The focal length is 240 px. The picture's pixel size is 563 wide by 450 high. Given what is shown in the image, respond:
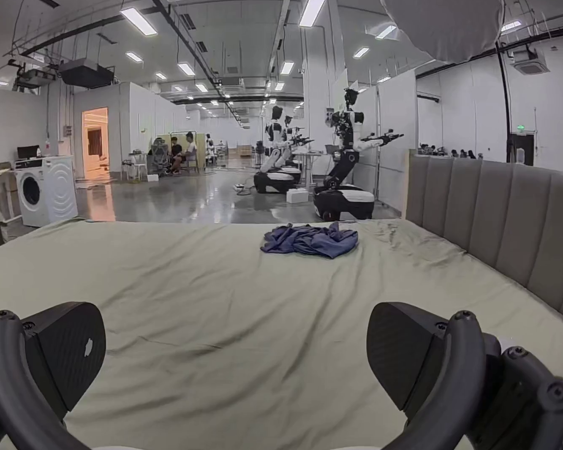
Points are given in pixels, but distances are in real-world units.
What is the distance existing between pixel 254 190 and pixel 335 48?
4590 mm

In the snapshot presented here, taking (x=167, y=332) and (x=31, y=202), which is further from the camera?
(x=31, y=202)

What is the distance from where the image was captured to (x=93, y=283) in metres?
0.521

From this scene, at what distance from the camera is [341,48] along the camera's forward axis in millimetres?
5242

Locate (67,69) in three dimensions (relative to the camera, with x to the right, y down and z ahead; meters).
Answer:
(-5.420, -3.971, 3.541)

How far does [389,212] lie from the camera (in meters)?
3.111

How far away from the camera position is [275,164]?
4.367 metres

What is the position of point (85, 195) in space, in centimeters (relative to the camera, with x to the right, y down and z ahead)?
(-403.2, -50.6, 383.5)

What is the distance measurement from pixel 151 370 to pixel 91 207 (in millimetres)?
4055

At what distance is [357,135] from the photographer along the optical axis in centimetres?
244.1

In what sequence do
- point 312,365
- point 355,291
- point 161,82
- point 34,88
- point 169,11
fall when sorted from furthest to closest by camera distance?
point 161,82 > point 34,88 > point 169,11 > point 355,291 > point 312,365

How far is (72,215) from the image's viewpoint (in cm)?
227.5

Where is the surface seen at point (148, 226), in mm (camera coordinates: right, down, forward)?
(-620, 20, 1017)

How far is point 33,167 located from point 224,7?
644.2cm

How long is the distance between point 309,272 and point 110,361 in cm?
56.0

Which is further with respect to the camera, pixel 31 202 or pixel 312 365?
pixel 31 202

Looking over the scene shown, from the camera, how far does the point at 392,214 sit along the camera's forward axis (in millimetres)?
3038

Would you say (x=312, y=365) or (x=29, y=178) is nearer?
(x=312, y=365)

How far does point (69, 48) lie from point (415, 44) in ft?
28.817

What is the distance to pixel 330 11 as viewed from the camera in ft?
15.832

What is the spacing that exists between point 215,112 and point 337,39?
176.34 inches

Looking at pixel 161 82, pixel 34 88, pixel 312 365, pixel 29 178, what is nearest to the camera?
pixel 312 365

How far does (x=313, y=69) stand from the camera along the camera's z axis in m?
5.499
